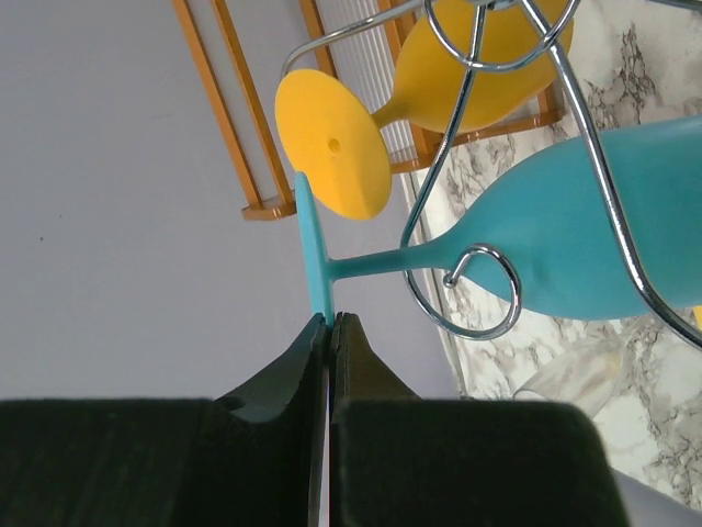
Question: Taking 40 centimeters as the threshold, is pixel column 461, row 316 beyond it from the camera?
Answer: Yes

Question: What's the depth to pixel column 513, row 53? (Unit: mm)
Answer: Roughly 226 millimeters

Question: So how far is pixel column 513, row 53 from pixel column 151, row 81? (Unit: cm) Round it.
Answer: Roughly 44 centimeters

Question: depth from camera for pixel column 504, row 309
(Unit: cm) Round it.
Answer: Roughly 64 centimeters

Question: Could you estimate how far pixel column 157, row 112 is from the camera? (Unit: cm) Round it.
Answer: Roughly 51 centimeters

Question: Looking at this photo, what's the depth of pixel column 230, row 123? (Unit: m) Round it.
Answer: Roughly 0.43 meters

